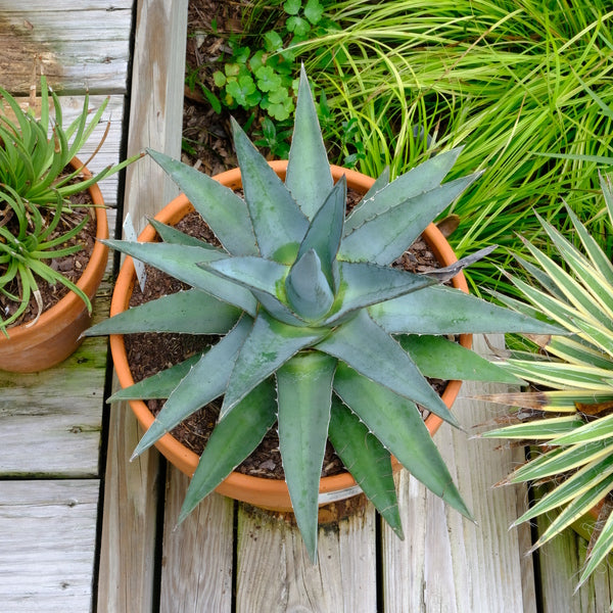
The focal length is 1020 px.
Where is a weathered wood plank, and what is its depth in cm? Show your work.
Position in the image: (196, 552)
Edges: (183, 474), (198, 610)
Span in pixels = sqrt((198 - 183)^2 + (610 - 474)^2) = 137 px
Actual span: about 13.7 cm
Depth = focal length * actual span / span in pixels = 1020 * 13.7 / 137 = 102.0 cm
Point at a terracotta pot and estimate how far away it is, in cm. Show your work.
Position in the image: (184, 455)
Edges: (227, 494), (285, 163)
Span in pixels = sqrt((285 - 227)^2 + (494 - 163)^2) = 336 px
Actual span: about 30.0 cm
Depth = focal length * actual span / span in pixels = 1020 * 30.0 / 336 = 91.1 cm
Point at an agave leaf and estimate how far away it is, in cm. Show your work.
Position in the image: (303, 433)
Edges: (308, 351), (312, 560)
Span in pixels = sqrt((312 - 308)^2 + (560 - 351)^2) = 209 px
Actual span: about 16.0 cm
Depth = focal length * actual span / span in pixels = 1020 * 16.0 / 209 = 78.1 cm
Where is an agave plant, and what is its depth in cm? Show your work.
Position in the image: (313, 324)
Edges: (235, 124), (398, 532)
Span in pixels = sqrt((398 - 235)^2 + (532 - 124)^2) = 439 px
Actual span: about 33.9 cm
Depth = focal length * actual span / span in pixels = 1020 * 33.9 / 439 = 78.8 cm
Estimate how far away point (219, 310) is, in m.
0.853
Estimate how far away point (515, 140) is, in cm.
124.8
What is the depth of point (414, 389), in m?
0.734
